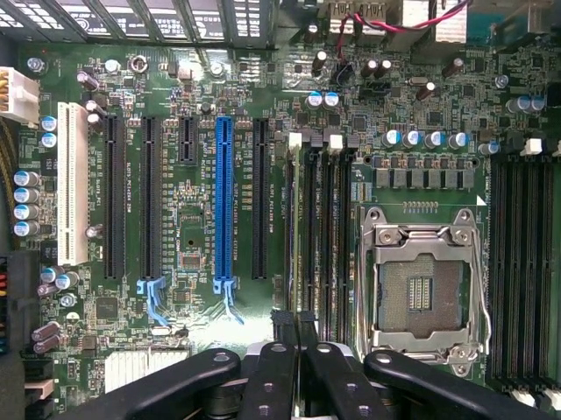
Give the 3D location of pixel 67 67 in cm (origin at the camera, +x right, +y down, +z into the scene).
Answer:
(-12.0, -8.3, 19.3)

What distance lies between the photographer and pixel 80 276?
7.71 inches

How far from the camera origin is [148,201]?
195 mm

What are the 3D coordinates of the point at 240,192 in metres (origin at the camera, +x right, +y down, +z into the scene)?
(-0.023, -0.012, 0.201)

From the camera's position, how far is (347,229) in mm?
202

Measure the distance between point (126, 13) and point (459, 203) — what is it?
21.0 cm

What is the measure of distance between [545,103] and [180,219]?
0.234 meters

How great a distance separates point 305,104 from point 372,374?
154 millimetres

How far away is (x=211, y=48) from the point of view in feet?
0.649

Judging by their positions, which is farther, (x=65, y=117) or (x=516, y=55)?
(x=516, y=55)

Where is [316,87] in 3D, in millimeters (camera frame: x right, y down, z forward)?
(22, -74, 203)

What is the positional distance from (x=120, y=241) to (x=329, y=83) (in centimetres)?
15.1

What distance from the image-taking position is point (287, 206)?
203 millimetres

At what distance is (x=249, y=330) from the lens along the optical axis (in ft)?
0.664

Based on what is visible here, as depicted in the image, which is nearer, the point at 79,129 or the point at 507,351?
the point at 79,129

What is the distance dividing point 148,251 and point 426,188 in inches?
6.51

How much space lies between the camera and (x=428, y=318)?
20.6 centimetres

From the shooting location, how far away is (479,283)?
0.207m

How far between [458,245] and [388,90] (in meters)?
0.100

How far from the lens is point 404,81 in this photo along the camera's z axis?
0.675 feet
